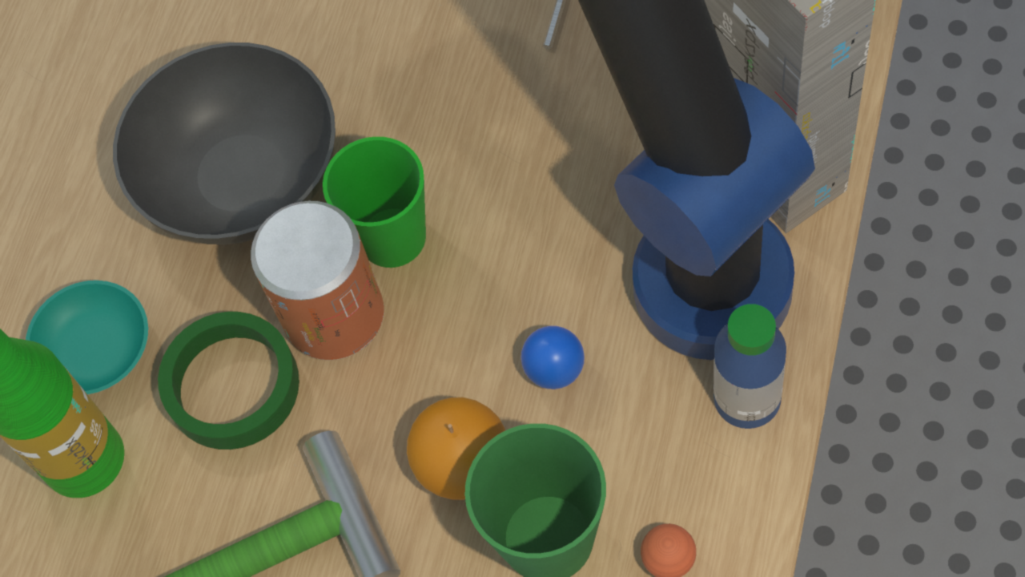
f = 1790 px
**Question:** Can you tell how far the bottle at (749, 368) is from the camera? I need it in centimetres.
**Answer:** 114 cm

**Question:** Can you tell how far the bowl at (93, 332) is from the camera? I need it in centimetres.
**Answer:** 130 cm

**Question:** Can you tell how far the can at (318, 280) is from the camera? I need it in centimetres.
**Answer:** 118 cm

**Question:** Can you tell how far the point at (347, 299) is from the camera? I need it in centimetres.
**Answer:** 120 cm

